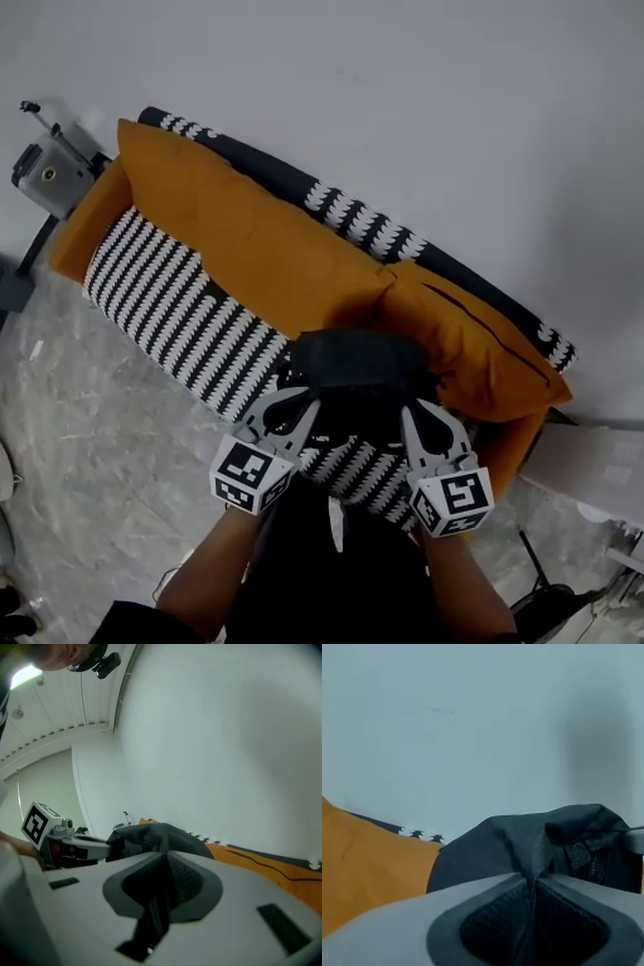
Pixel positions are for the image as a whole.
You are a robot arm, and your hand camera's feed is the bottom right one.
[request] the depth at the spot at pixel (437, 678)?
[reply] 429 mm
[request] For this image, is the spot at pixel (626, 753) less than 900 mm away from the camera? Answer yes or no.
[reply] Yes
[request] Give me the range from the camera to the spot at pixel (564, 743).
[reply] 449 mm
